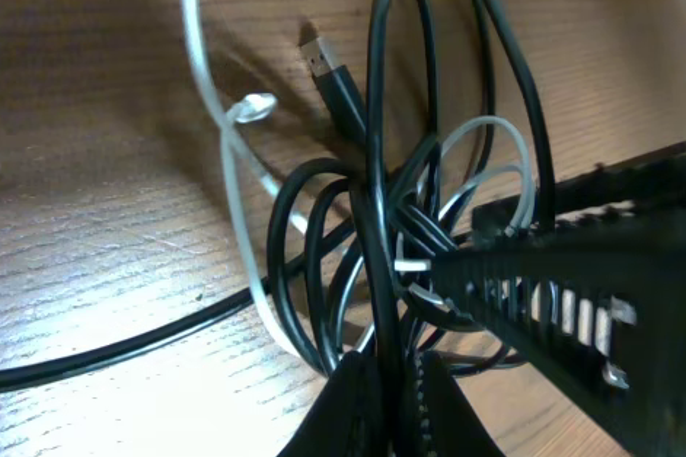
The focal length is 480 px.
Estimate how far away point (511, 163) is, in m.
0.250
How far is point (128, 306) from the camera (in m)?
0.149
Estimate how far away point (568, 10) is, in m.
0.269
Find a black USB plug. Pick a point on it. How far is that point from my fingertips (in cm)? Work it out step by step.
Where the fingertips would meet: pixel (387, 379), depth ≈ 9.5 cm
Black USB plug: pixel (335, 85), depth ≈ 17.5 cm
Forward = object depth − fingertip depth = 17.5 − 9.5 = 8.0 cm
Right of the fingertips ≈ -2.0 cm
Down from the fingertips ≈ -8.1 cm
Straight-line distance = √(forward² + right² + down²) = √(8.0² + (-2.0)² + (-8.1)²) = 11.6 cm
